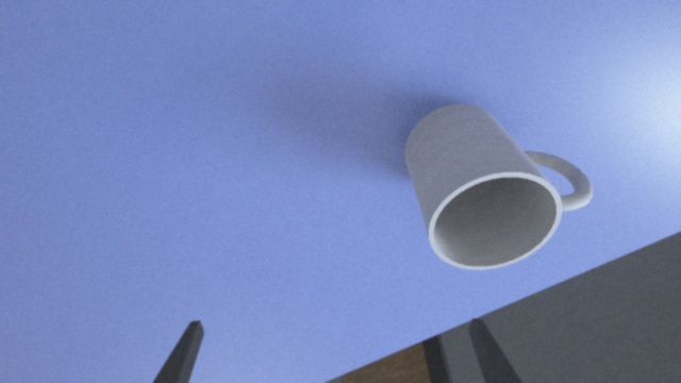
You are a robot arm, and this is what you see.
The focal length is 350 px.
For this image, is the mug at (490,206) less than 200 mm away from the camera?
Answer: no
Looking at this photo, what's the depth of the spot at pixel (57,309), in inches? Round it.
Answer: The camera is 16 in from the spot at pixel (57,309).
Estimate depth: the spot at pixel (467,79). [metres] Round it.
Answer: Roughly 0.25 m from the viewpoint.
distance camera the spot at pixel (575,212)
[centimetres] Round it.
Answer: About 32 cm.
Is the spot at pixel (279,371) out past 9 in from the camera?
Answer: yes
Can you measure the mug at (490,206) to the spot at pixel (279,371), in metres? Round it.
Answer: Around 0.38 m, point to point.
